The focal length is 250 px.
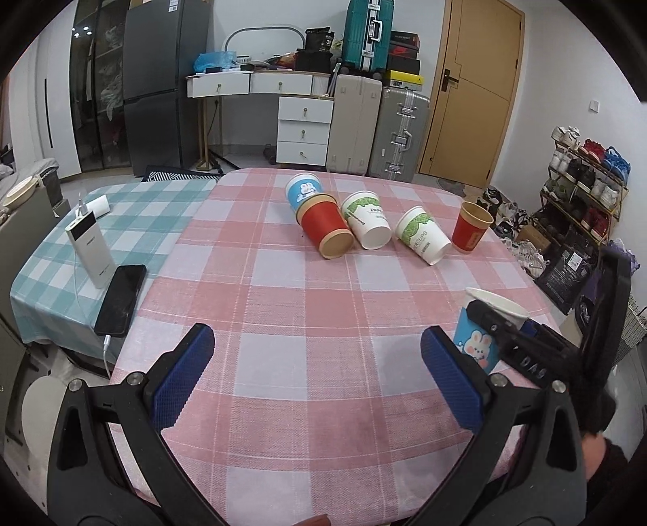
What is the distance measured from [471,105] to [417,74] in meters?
0.899

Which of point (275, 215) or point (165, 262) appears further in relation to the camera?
point (275, 215)

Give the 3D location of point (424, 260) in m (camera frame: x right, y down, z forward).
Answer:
(0.186, 0.006, 0.406)

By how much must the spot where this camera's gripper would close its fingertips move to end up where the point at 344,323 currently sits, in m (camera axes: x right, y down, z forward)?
(0.033, 0.045, 0.163)

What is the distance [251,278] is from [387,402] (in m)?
0.233

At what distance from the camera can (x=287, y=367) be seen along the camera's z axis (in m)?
0.240

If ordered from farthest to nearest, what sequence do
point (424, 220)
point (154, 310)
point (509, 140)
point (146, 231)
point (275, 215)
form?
point (509, 140)
point (146, 231)
point (275, 215)
point (424, 220)
point (154, 310)

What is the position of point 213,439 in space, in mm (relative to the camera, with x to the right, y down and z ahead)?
(-95, 167, 168)

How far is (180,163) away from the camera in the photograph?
1.664 metres

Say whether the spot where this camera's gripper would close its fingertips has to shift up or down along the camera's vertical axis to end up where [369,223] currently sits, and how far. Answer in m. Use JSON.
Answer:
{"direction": "up", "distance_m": 0.088}

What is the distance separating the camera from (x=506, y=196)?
2.188 metres

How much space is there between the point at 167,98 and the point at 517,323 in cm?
214.4

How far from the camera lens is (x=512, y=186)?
80.83 inches

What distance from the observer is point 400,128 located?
1.566 metres

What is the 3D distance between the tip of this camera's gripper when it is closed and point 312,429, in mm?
139

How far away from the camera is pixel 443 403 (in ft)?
0.699

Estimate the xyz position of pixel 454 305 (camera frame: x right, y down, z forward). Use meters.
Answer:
(0.206, 0.073, 0.329)

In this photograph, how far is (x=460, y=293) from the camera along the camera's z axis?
1.149 feet

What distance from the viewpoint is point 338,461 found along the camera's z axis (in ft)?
0.549

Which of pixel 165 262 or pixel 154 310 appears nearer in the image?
pixel 154 310

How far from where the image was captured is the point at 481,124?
1.913m

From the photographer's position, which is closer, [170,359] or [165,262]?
[170,359]

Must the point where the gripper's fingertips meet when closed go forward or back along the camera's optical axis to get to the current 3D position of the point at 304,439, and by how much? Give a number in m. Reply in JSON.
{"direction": "forward", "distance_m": 0.052}

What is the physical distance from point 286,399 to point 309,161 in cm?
176.5

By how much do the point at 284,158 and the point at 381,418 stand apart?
5.923 feet

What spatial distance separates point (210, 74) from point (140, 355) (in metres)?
1.821

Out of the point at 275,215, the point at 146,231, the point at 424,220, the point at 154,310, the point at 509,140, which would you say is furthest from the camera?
the point at 509,140
